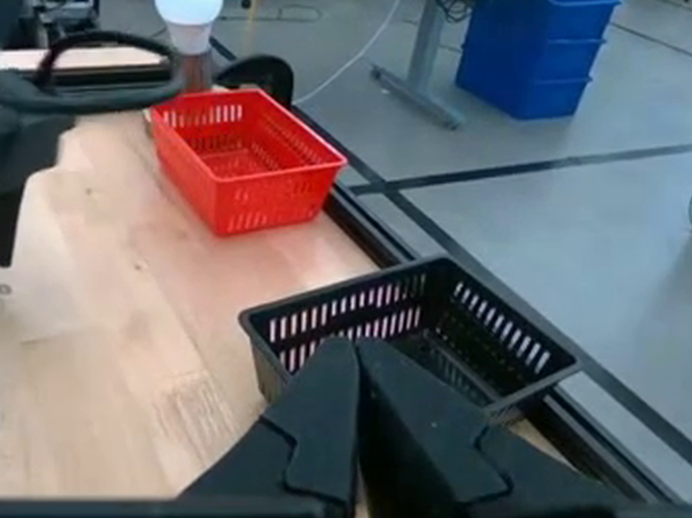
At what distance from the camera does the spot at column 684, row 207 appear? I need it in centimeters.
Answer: 267.0 cm.
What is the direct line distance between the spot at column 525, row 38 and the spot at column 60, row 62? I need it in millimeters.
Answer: 2691 mm.
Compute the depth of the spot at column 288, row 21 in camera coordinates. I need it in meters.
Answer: 3.881 m.
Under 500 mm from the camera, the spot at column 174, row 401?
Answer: Yes.
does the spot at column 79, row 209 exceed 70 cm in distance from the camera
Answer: No.
